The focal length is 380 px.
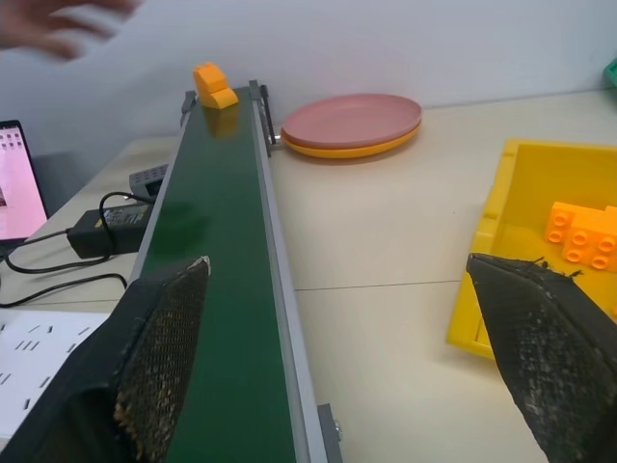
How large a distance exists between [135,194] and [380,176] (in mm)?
315

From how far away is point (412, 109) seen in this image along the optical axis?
1.944ft

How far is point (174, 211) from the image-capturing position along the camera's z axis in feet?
1.037

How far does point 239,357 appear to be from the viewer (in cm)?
18.1

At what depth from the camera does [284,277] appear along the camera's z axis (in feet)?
0.746

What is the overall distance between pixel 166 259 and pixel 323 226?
0.630ft

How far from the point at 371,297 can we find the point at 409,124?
0.989ft

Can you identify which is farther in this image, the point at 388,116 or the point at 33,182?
the point at 33,182

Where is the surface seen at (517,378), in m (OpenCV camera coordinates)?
(0.044, 0.031, 0.081)

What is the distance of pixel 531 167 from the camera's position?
1.082ft

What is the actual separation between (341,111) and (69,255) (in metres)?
0.453

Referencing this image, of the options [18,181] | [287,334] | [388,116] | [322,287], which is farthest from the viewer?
[18,181]

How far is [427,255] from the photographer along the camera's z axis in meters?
0.354

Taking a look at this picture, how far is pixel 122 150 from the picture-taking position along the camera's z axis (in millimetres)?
676

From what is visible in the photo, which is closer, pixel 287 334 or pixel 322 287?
pixel 287 334

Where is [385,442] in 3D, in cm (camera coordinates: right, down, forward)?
(4.1, 11.3, 20.6)

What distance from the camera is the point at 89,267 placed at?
16.02 inches

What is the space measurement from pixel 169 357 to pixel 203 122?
49.8cm

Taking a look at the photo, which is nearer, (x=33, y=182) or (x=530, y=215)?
(x=530, y=215)

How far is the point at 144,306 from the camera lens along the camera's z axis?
70mm

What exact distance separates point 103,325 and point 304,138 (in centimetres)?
51.5

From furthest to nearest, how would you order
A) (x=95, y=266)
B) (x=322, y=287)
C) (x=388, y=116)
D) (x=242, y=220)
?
(x=388, y=116)
(x=95, y=266)
(x=322, y=287)
(x=242, y=220)

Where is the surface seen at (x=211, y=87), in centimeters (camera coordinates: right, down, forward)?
(-14.2, -21.5, 55.9)
